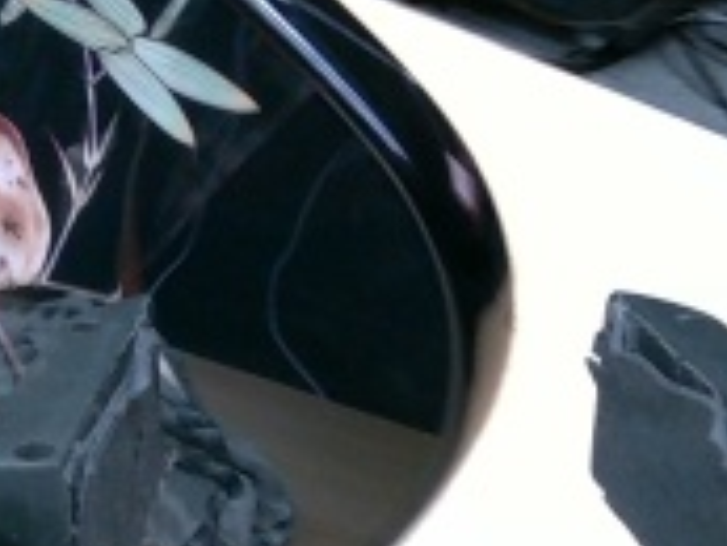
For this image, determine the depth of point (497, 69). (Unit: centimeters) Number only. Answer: 50
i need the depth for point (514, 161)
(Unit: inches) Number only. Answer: 17
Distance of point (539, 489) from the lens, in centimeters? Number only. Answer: 30
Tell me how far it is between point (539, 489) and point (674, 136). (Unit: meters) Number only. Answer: 0.22
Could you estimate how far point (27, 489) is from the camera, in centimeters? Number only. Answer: 6
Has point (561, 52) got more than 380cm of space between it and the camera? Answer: Nope
